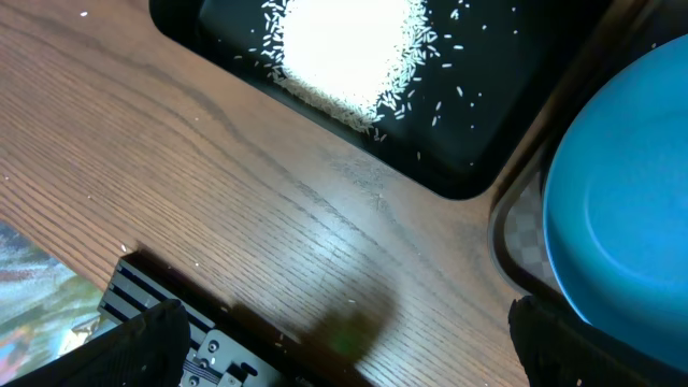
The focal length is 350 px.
**Question:** By how much should the gripper move forward to bring its tips level with the small light-blue bowl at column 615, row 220? No need to be exact. Use a full sentence.
**Answer:** Along where the gripper points, the separation between its tips and the small light-blue bowl is 137mm.

**Question:** Please state the horizontal and vertical adjustment that aligns the gripper's axis with the black tray at column 510, row 65. No need to be exact. Use a full sentence.
**Answer:** Depth aside, aligning with the black tray at column 510, row 65 needs a move of 114mm right and 47mm up.

**Question:** how much do we shift the wrist sideways to center the fingers on the small light-blue bowl
No need to be exact. Use a full sentence.
**Answer:** Relative to the jaws, the side-to-side position of the small light-blue bowl is 187mm right.

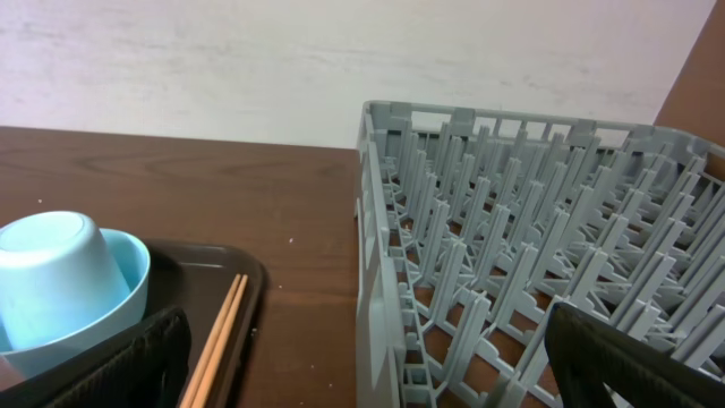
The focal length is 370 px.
**Question:** By how much should the gripper move forward to bring its tips level with the small light-blue bowl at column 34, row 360? No need to be exact. Use a full sentence.
**Answer:** Along where the gripper points, the separation between its tips and the small light-blue bowl is 79mm.

**Question:** Please state the horizontal and vertical adjustment that aligns the gripper's axis with the small light-blue bowl. No need to be exact. Use a full sentence.
**Answer:** Depth aside, aligning with the small light-blue bowl needs a move of 186mm left and 98mm down.

**Question:** how much do we shift the wrist sideways to center the fingers on the brown serving tray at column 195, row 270
No need to be exact. Use a full sentence.
**Answer:** Relative to the jaws, the side-to-side position of the brown serving tray is 154mm left.

